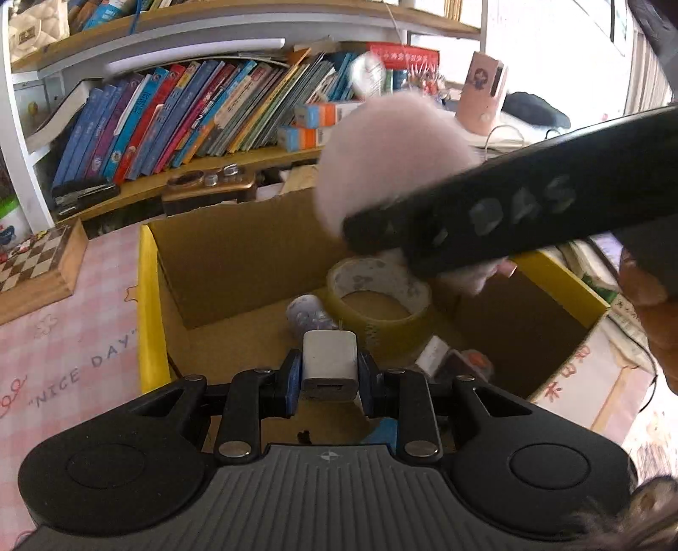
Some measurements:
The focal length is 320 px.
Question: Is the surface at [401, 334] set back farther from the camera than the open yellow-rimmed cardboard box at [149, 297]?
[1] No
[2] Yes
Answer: [2] Yes

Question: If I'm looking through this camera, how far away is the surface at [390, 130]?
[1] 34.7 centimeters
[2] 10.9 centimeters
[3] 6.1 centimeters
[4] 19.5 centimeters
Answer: [2] 10.9 centimeters

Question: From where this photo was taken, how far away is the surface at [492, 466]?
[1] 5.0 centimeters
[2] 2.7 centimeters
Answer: [1] 5.0 centimeters

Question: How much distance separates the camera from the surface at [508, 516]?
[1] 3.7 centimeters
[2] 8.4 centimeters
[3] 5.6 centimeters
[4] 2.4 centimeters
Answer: [1] 3.7 centimeters

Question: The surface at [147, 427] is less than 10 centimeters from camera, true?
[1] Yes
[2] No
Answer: [1] Yes

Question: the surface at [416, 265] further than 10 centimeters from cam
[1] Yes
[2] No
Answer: [2] No

